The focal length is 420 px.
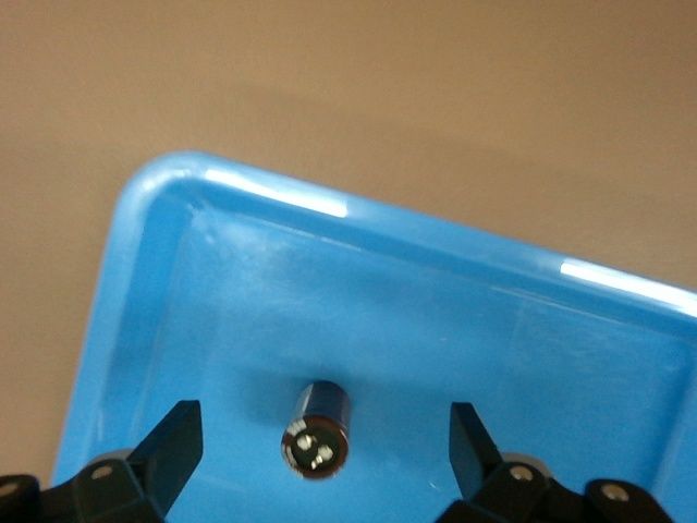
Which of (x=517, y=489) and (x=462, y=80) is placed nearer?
(x=517, y=489)

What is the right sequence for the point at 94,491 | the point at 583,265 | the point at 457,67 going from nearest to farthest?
the point at 94,491, the point at 583,265, the point at 457,67

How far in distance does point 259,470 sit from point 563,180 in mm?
226

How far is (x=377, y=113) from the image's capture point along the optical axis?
0.720 ft

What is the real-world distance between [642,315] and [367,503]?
0.176m

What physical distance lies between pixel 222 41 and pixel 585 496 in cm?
24.2

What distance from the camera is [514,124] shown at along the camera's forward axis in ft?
0.716

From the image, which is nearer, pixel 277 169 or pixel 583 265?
pixel 583 265

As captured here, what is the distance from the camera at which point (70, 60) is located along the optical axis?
0.725 feet

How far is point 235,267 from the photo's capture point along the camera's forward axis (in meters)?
0.224

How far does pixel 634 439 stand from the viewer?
22.7cm

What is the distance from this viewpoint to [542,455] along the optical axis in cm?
22.9

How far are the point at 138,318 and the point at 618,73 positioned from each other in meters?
0.275

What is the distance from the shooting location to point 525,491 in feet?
0.321

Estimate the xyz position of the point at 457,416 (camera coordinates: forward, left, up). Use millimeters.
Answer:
(137, -35, -49)

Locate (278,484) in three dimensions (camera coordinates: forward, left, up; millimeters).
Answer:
(233, 41, -121)

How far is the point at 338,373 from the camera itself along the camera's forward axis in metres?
0.227

